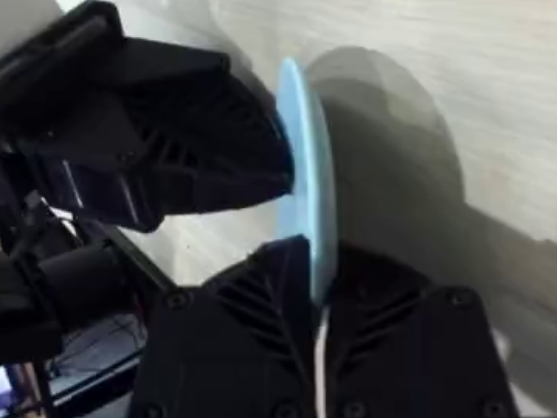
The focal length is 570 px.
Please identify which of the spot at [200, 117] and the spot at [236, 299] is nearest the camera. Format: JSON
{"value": "spot at [236, 299]"}

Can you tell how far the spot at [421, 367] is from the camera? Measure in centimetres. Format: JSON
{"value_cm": 12.2}

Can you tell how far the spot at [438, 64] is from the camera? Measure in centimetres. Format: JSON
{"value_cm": 18.5}

